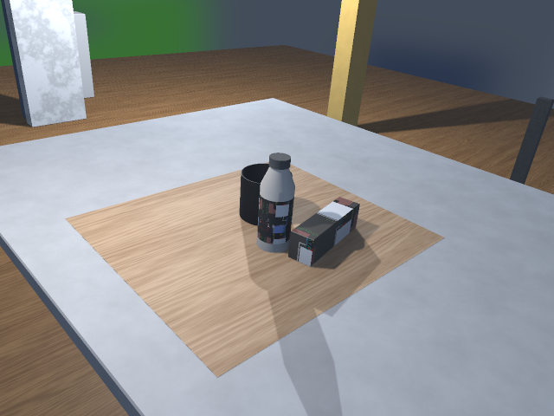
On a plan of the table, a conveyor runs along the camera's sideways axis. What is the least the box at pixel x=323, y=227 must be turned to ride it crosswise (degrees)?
32 deg.
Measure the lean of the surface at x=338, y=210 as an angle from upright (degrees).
90 deg.
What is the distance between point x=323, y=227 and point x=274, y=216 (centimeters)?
7.4 centimetres.
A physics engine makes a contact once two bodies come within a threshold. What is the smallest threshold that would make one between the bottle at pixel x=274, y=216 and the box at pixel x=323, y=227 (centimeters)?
1.3 centimetres.
